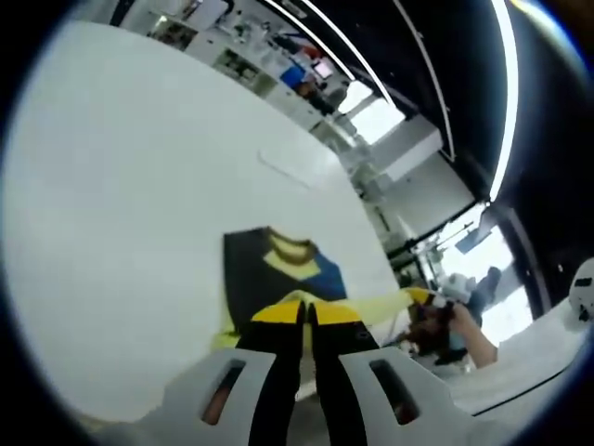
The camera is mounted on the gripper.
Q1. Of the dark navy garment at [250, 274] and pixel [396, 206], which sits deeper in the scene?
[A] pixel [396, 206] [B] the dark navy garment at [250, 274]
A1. A

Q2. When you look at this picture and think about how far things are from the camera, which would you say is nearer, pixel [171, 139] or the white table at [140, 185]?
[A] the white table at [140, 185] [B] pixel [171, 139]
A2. A

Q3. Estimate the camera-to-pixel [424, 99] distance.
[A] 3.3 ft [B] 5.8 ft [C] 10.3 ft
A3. C

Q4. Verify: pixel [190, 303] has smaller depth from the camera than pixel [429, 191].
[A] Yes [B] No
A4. A

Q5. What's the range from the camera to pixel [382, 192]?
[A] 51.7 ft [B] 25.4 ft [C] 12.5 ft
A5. C

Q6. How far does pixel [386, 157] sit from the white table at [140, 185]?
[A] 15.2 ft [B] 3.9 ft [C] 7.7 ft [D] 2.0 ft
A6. A

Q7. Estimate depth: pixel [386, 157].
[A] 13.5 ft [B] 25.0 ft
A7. A

